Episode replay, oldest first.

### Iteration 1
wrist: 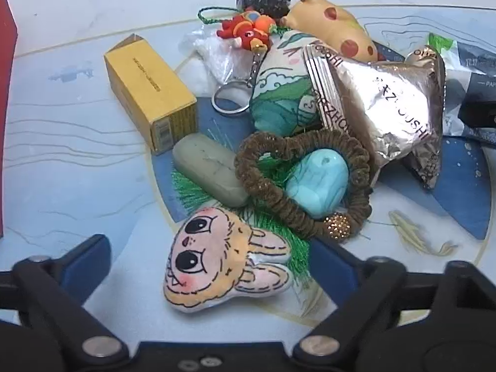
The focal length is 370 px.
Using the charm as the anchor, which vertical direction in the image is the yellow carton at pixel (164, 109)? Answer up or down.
up

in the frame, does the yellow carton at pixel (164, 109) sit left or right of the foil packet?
left


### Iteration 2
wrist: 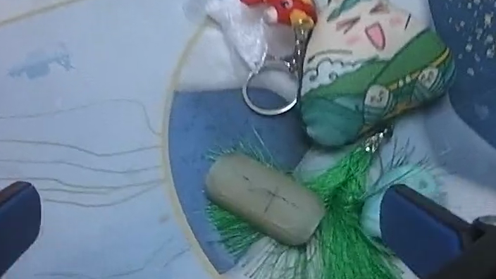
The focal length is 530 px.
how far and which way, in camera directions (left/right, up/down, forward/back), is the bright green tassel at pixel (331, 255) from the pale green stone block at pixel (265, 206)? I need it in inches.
right 1.1; down 0.9; back 0.0

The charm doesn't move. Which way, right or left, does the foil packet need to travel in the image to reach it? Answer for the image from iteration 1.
left

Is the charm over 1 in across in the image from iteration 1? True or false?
true

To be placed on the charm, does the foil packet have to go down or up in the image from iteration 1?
down

